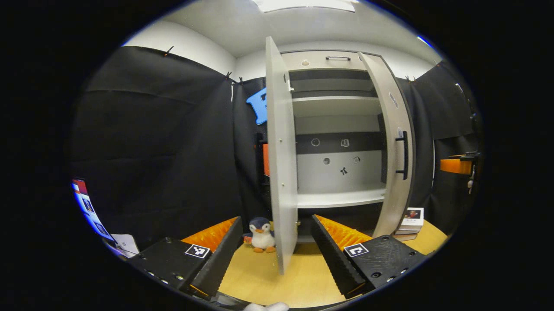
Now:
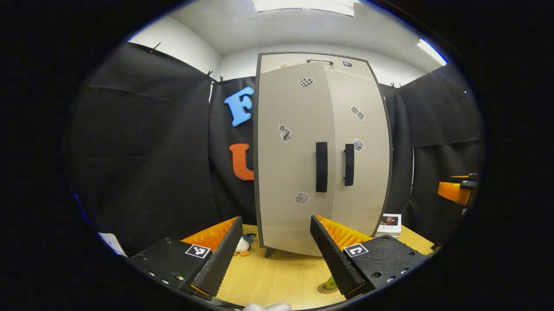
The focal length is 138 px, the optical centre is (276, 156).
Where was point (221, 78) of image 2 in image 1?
[241, 79]
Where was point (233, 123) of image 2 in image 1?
[258, 122]
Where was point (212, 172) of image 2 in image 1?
[238, 170]
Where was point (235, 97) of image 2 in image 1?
[257, 97]
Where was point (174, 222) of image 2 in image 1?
[199, 220]
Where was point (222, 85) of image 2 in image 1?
[242, 86]
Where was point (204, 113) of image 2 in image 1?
[228, 113]
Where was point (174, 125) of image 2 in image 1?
[199, 125]
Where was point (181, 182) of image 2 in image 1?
[208, 180]
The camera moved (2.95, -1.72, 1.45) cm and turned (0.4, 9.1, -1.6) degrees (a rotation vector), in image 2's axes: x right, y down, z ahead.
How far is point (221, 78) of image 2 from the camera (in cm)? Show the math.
Match in image 1: (241, 79)
Lens distortion: too large to triangulate
Depth by eye ≈ 104.9 cm
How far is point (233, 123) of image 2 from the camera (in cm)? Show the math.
Match in image 1: (258, 122)
Lens distortion: too large to triangulate
Depth by eye ≈ 107.6 cm
